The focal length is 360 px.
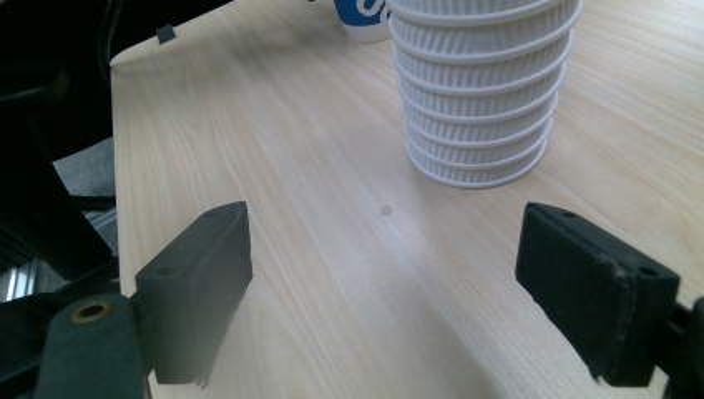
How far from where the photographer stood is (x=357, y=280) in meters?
0.174

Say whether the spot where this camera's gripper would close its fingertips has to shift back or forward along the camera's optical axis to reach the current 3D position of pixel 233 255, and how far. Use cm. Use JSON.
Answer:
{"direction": "back", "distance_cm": 2.6}

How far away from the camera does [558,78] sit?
0.158 meters

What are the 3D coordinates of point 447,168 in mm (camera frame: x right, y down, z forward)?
(50, -16, 188)

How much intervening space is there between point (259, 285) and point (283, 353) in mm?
38

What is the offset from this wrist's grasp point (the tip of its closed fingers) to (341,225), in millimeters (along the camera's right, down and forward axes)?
(-14, 8, 84)

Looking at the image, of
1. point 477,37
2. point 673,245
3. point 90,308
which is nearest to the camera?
point 90,308

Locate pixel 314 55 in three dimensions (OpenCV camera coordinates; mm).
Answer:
(-33, -127, 320)

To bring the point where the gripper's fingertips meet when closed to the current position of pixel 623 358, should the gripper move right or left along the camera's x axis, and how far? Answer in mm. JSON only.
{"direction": "right", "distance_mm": 42}

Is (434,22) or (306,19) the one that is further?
(306,19)

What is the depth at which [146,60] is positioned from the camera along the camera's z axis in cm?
39.8

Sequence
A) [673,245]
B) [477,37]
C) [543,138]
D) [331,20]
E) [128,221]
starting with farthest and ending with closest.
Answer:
[331,20] → [128,221] → [543,138] → [673,245] → [477,37]

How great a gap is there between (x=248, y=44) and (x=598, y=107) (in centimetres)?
31.3

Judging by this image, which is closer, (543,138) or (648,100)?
(543,138)

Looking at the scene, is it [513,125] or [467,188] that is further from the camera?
[467,188]

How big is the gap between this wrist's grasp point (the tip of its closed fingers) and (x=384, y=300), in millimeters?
66

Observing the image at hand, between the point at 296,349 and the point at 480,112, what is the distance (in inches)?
5.16

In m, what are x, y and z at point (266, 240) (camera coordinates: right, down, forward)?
(-0.047, 0.023, 0.202)

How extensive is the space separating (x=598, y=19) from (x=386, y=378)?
0.935 feet

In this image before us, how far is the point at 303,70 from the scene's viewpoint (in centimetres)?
30.8

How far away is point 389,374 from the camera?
0.145 meters

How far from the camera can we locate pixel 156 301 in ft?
0.214

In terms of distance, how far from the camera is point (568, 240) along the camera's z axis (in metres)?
0.079

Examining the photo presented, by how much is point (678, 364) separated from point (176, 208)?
0.796 feet

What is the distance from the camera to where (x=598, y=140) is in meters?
0.193

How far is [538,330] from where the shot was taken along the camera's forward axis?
0.142 m
